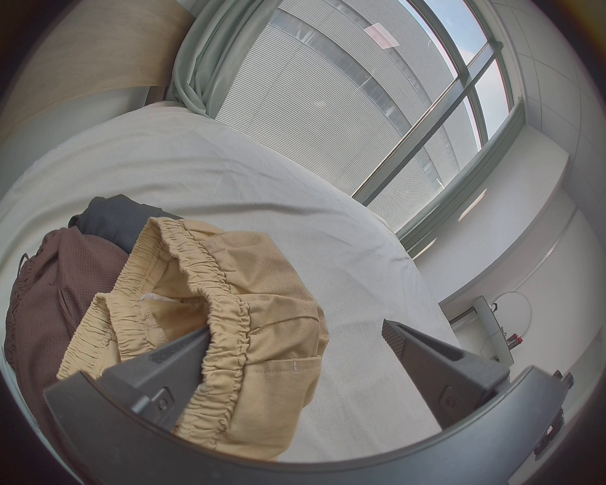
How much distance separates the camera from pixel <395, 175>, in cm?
Roughly 120.9cm.
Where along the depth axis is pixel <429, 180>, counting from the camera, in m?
Roughly 1.319m.
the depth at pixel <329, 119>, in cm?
Roughly 94.3cm.
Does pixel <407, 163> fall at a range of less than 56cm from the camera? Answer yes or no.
No.
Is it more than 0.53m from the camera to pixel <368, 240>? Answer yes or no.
Yes.
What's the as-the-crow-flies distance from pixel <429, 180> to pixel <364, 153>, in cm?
Roughly 78.6cm.
